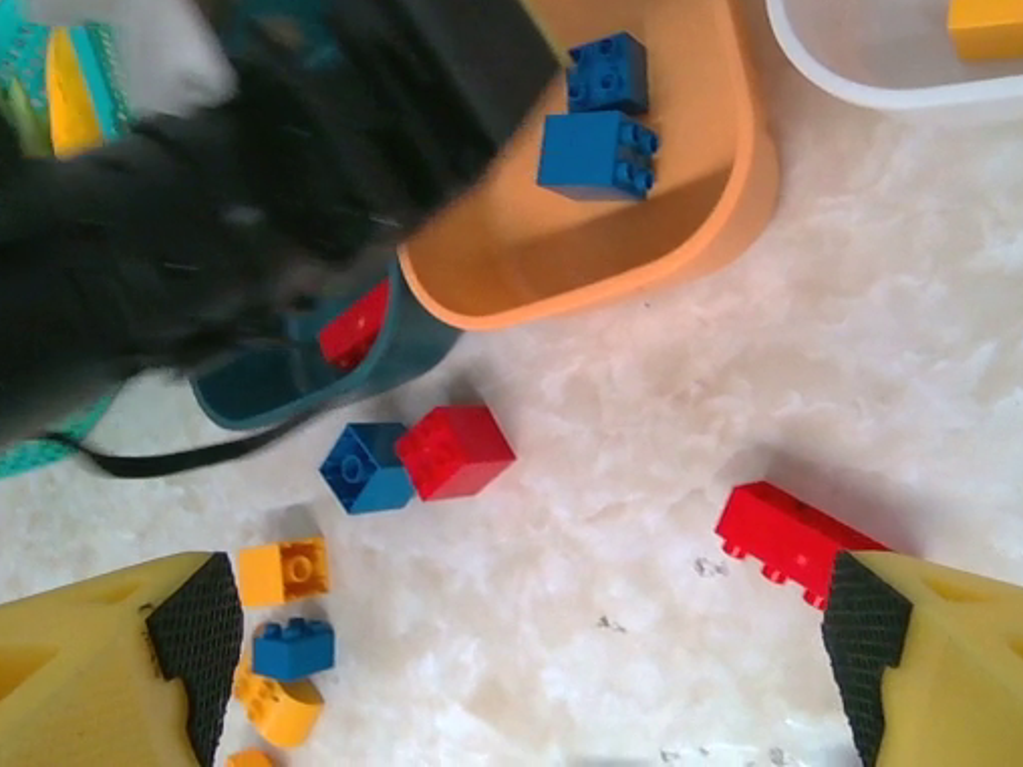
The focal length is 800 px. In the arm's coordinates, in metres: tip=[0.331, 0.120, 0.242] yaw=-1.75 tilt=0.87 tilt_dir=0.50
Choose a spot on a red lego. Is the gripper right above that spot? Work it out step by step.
Red lego: pixel (353, 323)
Where the gripper would land: (926, 491)
Gap right in the picture ≈ -0.252 m
Gap up in the picture ≈ 0.078 m
Picture right, in the arm's axes = (cos(yaw), sin(yaw)) = (cos(-1.75), sin(-1.75)) = (-0.178, -0.984)
Picture up, in the arm's axes = (-sin(yaw), cos(yaw)) = (0.984, -0.178)
Move = gap right · picture right + gap up · picture up = -0.252 · (-0.178, -0.984) + 0.078 · (0.984, -0.178) = (0.122, 0.234) m
Goal = tip + move = (0.331, 0.120) + (0.122, 0.234) = (0.453, 0.354) m
Distance to move = √(0.122² + 0.234²) = 0.264 m
Lined up (within 0.02 m)? 0.264 ≥ 0.02, so no
